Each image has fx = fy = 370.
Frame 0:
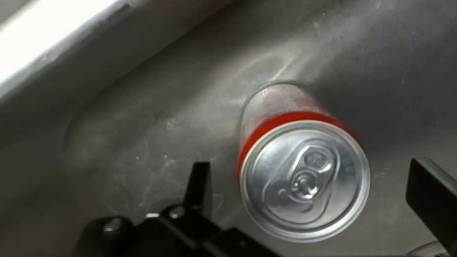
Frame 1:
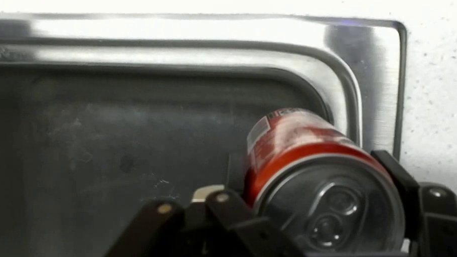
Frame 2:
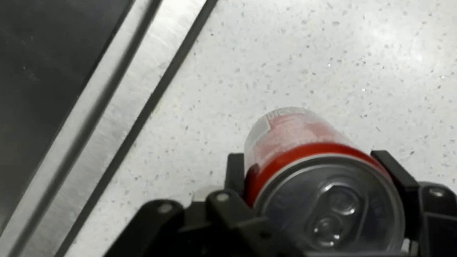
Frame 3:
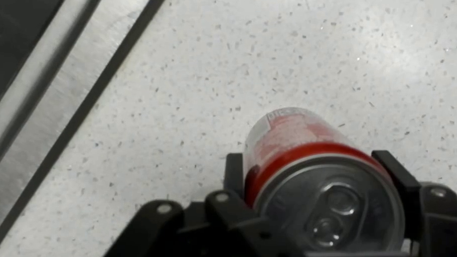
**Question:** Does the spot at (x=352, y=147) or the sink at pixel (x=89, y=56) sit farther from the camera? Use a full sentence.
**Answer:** Of the spot at (x=352, y=147) and the sink at pixel (x=89, y=56), the more distant from the viewpoint is the sink at pixel (x=89, y=56).

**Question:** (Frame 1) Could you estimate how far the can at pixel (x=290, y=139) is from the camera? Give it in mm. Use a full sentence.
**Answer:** The z-distance from the camera to the can at pixel (x=290, y=139) is 154mm.

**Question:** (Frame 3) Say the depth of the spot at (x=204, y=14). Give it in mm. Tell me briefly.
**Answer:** Measured from the camera, the spot at (x=204, y=14) is 227mm away.

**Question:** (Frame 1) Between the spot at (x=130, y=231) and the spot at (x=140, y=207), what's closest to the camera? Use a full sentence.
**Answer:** Weighing the spot at (x=130, y=231) against the spot at (x=140, y=207) for camera distance, the nearer is the spot at (x=130, y=231).

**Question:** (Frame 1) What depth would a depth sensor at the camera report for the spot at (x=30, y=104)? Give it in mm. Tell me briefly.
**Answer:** The camera is separated from the spot at (x=30, y=104) by 455mm.

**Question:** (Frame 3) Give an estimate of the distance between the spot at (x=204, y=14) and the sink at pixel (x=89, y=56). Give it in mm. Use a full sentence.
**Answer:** The vector from the spot at (x=204, y=14) to the sink at pixel (x=89, y=56) has a length of 73mm.

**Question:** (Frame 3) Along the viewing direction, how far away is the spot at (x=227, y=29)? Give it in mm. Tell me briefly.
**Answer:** From the lens, the spot at (x=227, y=29) is about 229mm away.

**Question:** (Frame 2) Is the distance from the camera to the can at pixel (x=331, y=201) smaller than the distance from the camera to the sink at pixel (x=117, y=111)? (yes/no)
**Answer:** Yes.

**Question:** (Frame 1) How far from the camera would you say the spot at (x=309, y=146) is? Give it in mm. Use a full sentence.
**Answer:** The spot at (x=309, y=146) has a depth from the camera of 140mm.

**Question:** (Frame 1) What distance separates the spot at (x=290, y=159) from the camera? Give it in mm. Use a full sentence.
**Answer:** The z-distance from the camera to the spot at (x=290, y=159) is 137mm.

